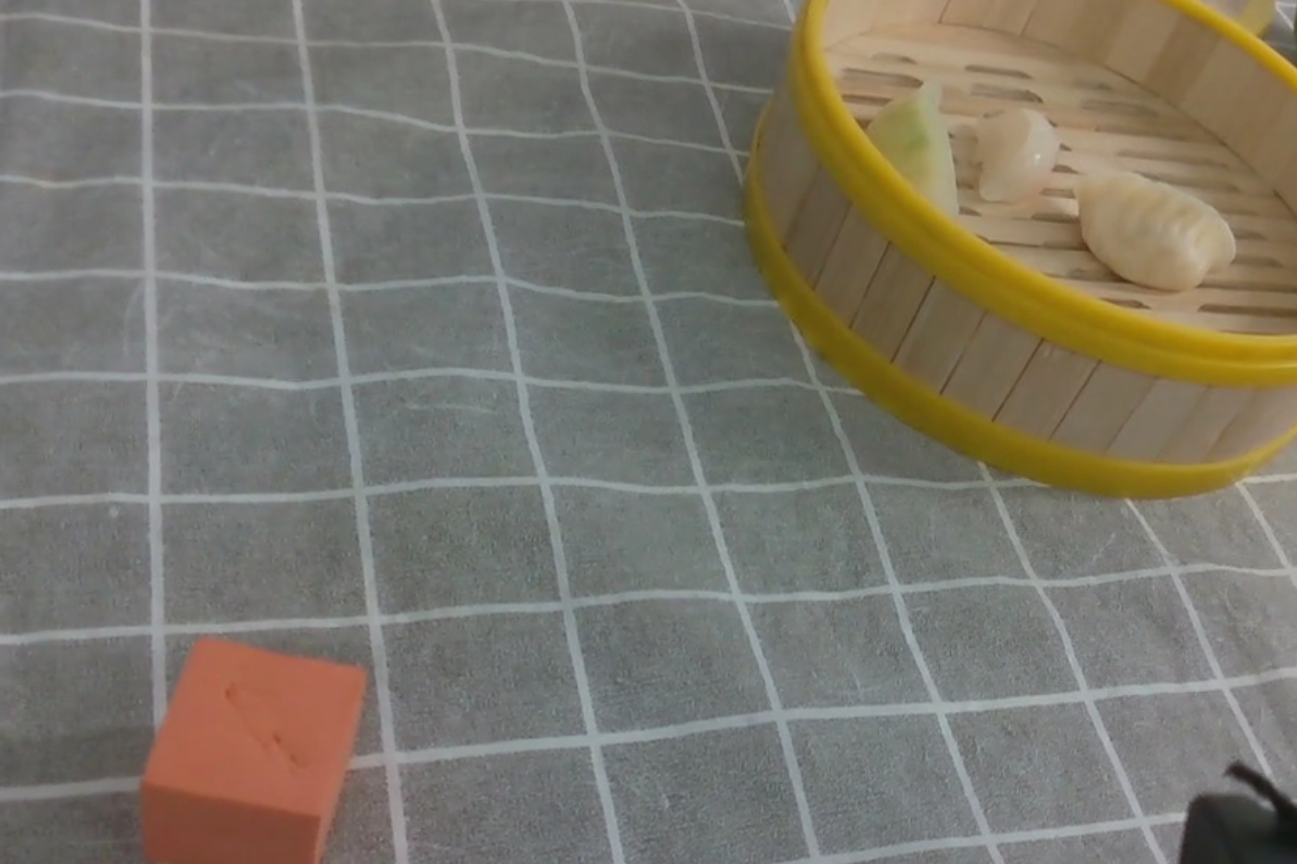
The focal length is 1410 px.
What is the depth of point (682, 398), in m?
0.43
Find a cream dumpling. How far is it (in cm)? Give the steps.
Location: (1155, 234)
Opposite edges: (1078, 209), (1232, 260)
Size in pixels = √((1232 - 1078)² + (260 - 209)²) = 162 px
Actual size ≈ 5.7 cm
Distance from the camera = focal length × actual size / size in pixels = 1410 × 5.7 / 162 = 49.6 cm
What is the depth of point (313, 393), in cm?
38.9
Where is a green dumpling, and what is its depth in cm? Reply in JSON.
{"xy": [916, 141], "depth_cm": 46.9}
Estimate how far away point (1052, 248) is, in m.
0.49
